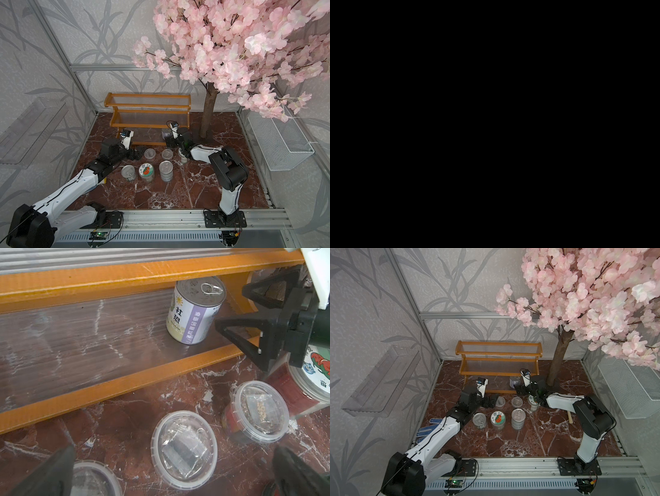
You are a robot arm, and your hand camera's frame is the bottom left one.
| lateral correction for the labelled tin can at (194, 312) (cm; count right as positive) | 3.2 |
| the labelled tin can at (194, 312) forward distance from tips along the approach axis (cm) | 20.8 |
